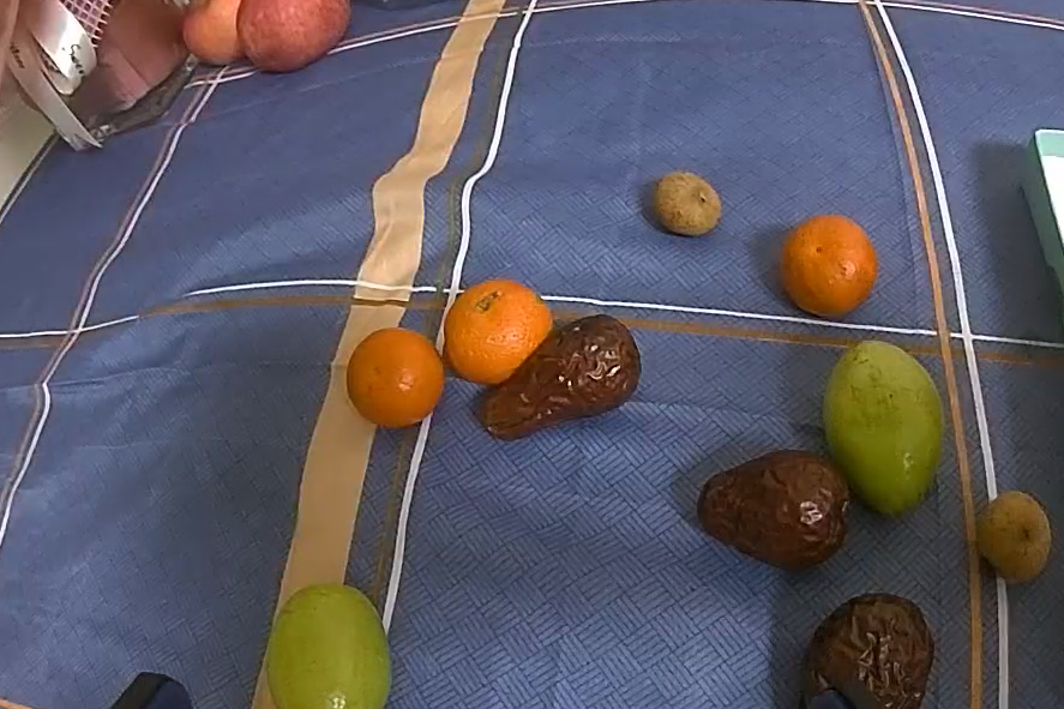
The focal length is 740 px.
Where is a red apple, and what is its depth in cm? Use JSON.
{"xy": [290, 16], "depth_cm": 38.9}
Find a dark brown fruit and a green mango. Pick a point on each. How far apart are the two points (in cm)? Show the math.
Dark brown fruit: pixel (777, 509), depth ≈ 19.4 cm
Green mango: pixel (884, 406), depth ≈ 19.1 cm
Offset in the image plane ≈ 4.5 cm
Depth offset = 19.4 - 19.1 = 0.3 cm
Straight-line distance = √(offset in the image plane² + depth offset²) = √(4.5² + 0.3²) = 4.5 cm
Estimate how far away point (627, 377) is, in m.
0.23
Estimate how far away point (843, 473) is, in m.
0.20
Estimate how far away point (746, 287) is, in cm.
25.7
